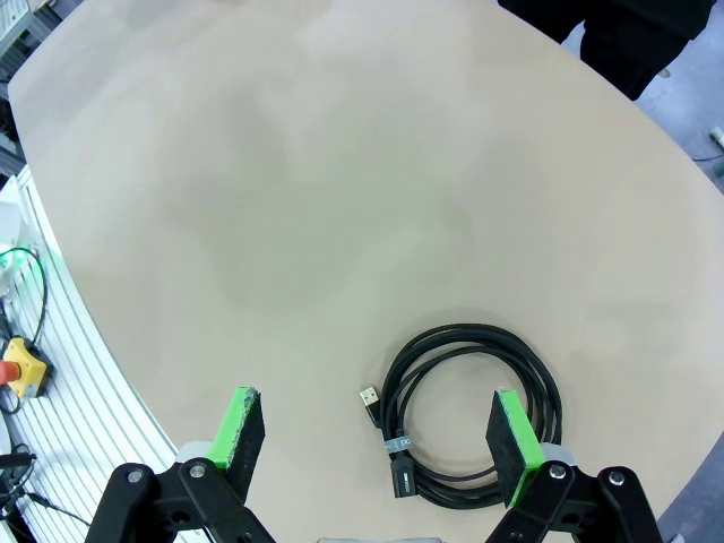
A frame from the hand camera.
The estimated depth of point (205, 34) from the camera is 0.450 meters.
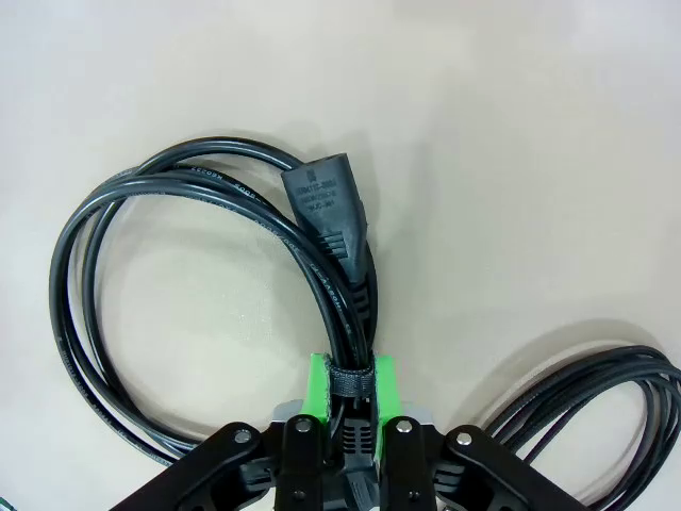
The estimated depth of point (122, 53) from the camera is 0.133 meters.
